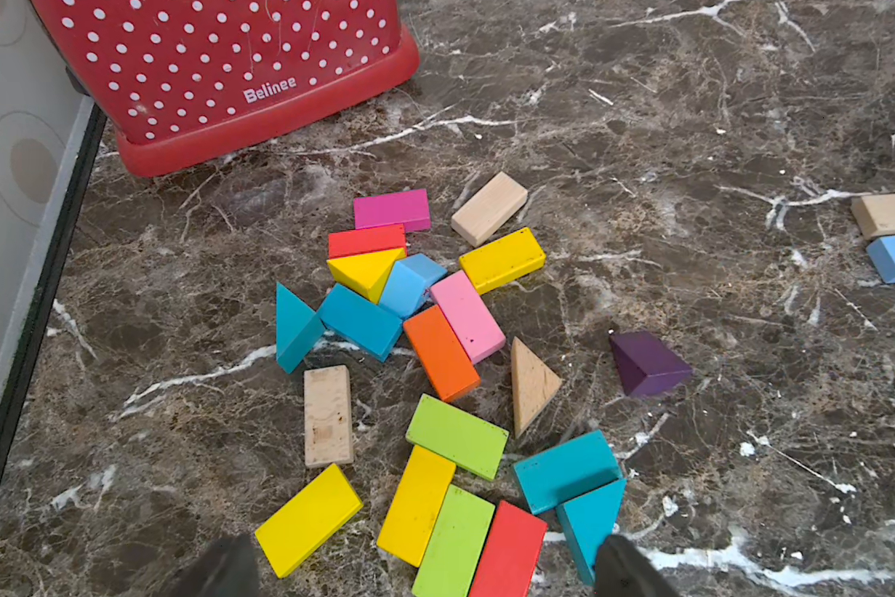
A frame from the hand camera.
[INFO] the yellow brick at (325,505) span across (millimetres): 32
[INFO] closer to camera (the lime-green brick at (465,514) vs the pink brick at (456,296)): lime-green brick
[INFO] sensor-to-yellow brick at (325,505) distance (millimetres): 300
